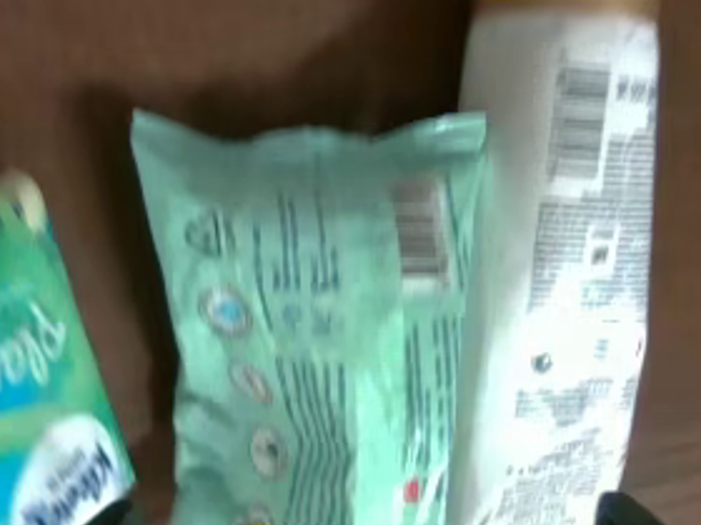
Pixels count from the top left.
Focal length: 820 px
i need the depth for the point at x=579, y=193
0.203 m
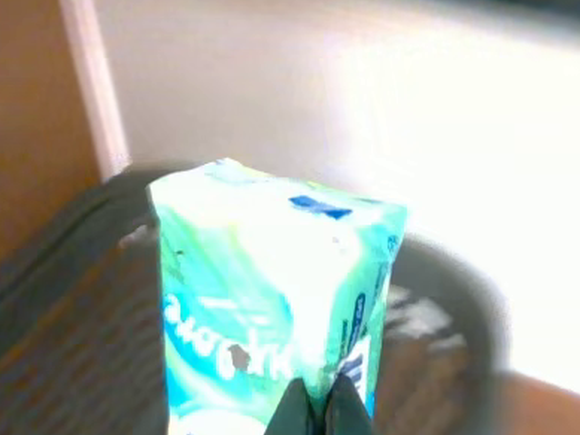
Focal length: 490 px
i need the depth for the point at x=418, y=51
0.420 m
